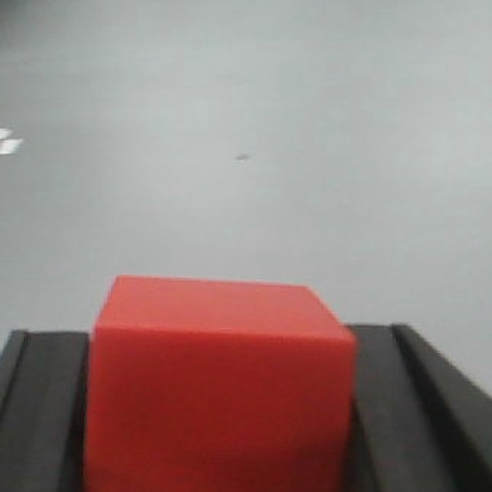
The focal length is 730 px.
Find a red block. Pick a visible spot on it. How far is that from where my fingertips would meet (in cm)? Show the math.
Where the fingertips would meet: at (209, 357), depth ≈ 12.0 cm
Red block: at (219, 402), depth ≈ 9.8 cm
Ahead = object depth - fingertip depth = 9.8 - 12.0 = -2.2 cm
Right of the fingertips ≈ 0.1 cm
Down from the fingertips ≈ 0.0 cm
Total distance = √(ahead² + right² + down²) = √((-2.2)² + 0.1² + 0.0²) = 2.2 cm
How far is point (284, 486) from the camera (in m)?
0.10
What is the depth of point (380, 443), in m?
0.09
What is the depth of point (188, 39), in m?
2.18
